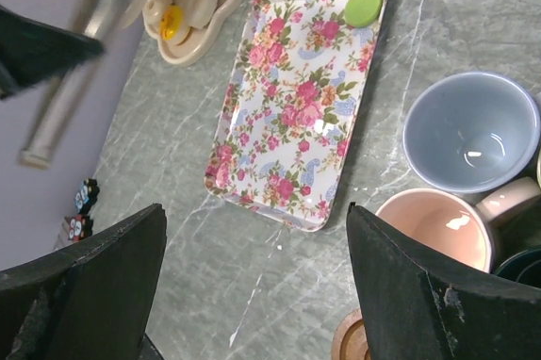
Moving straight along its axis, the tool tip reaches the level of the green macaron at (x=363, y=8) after 33.0cm.
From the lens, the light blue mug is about 30.2cm away.
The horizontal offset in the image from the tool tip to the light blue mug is 17.1cm right.
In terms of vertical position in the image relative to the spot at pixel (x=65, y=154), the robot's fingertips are further down.
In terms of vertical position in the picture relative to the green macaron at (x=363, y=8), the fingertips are further down.
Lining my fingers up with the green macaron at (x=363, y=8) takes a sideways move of 11.1cm right.
